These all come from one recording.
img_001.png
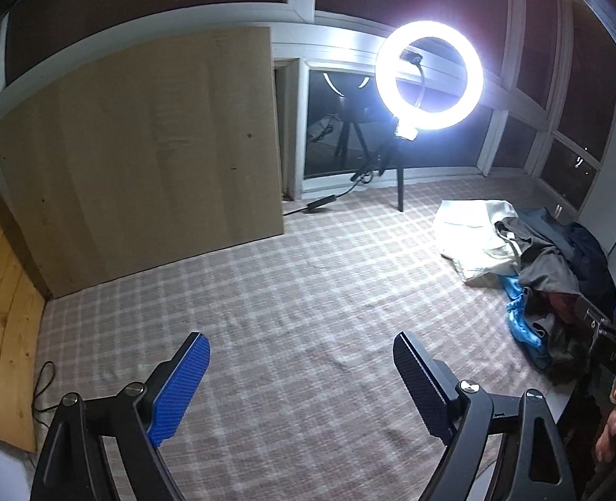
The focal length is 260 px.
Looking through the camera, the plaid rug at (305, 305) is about 40.8 centimeters away.
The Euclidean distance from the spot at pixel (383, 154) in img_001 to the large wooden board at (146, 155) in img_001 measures 58.1 centimeters.
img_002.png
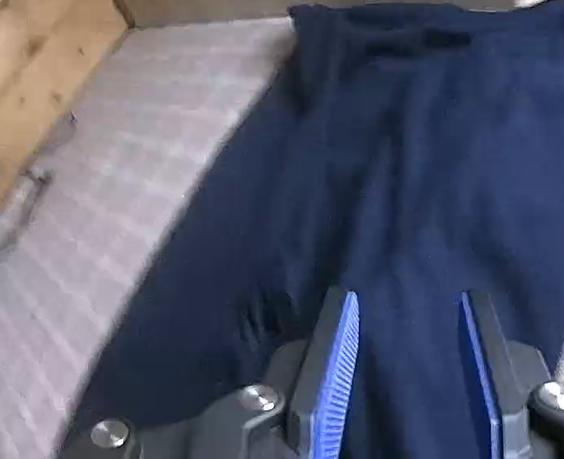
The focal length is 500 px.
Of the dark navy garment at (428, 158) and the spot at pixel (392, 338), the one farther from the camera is the dark navy garment at (428, 158).
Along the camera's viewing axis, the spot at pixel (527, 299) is 20.8 centimeters out.
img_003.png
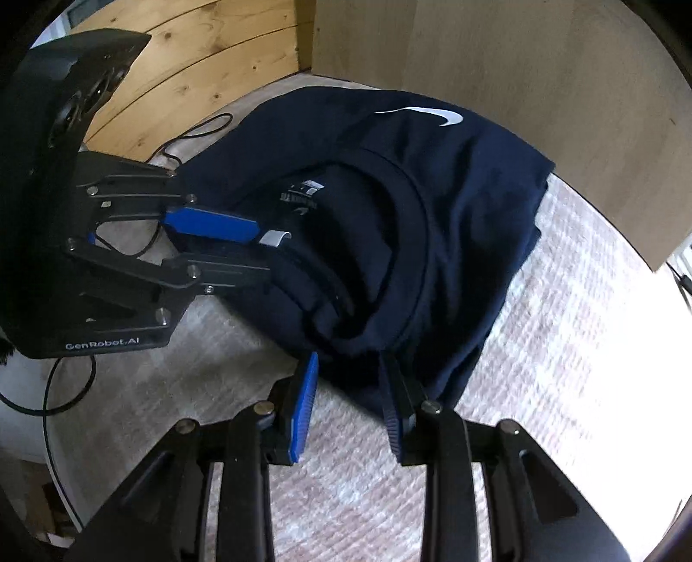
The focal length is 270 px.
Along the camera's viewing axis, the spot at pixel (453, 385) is 14.5 centimeters out.
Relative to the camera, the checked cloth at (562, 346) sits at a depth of 15.3 centimeters.
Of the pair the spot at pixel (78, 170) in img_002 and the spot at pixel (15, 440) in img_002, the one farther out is the spot at pixel (78, 170) in img_002.
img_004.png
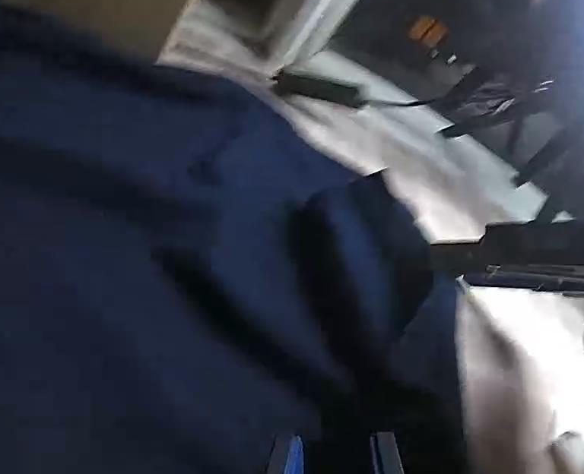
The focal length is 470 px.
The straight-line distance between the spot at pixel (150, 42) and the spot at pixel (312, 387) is 32.2 centimeters.
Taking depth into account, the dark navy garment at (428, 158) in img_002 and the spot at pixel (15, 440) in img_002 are 45.4 centimeters apart.
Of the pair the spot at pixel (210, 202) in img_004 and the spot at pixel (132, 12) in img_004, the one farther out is the spot at pixel (132, 12) in img_004.
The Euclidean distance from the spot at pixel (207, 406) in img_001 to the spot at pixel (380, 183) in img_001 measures 70.1 centimeters.
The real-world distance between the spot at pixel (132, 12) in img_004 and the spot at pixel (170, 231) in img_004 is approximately 24.8 centimeters.
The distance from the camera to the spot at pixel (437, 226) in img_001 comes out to 58.6 centimeters.
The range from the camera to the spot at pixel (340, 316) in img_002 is 10.6 centimeters.
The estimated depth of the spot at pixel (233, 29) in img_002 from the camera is 57.1 centimeters.
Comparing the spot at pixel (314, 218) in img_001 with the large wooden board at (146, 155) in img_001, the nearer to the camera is the large wooden board at (146, 155) in img_001.
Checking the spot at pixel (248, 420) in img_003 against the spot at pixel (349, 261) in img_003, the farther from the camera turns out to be the spot at pixel (349, 261) in img_003.
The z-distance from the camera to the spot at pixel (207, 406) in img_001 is 27.7 centimeters.
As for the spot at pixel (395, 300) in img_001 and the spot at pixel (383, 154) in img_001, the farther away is the spot at pixel (383, 154) in img_001.
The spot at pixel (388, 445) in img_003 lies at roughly 13.9 centimeters from the camera.
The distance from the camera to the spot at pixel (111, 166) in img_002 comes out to 55.3 centimeters.
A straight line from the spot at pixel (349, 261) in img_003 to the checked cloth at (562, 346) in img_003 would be 17.3 centimeters long.
